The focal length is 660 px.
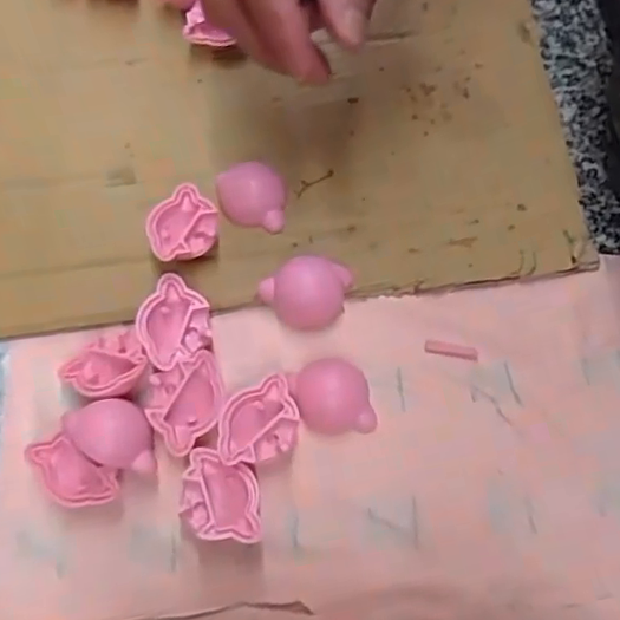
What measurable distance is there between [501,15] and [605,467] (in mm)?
225

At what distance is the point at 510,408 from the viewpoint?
255mm

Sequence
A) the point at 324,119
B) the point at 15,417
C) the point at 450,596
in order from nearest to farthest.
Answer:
the point at 450,596 < the point at 15,417 < the point at 324,119

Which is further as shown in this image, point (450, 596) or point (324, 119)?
point (324, 119)

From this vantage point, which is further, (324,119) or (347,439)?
(324,119)

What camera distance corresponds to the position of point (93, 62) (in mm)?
322

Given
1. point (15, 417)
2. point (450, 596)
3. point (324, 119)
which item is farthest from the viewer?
point (324, 119)

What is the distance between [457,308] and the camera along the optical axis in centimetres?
27.1

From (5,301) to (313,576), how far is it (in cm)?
16.4

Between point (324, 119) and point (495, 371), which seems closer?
point (495, 371)

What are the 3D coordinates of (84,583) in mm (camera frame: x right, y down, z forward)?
(-81, 98, 238)

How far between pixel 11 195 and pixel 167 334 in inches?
3.95

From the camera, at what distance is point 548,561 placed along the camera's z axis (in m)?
0.237

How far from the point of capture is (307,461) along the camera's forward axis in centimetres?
25.1

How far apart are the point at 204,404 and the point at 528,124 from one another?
0.196m

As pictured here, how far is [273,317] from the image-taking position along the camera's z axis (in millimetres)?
273

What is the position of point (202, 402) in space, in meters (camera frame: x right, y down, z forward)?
(-0.040, 0.035, 0.250)

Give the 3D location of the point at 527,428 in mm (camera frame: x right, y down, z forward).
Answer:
(83, 45, 252)

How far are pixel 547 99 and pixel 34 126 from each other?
0.796 feet

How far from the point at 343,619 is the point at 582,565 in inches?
3.44

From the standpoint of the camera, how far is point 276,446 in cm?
24.2

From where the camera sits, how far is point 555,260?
27.6cm

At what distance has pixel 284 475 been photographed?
24.8 cm
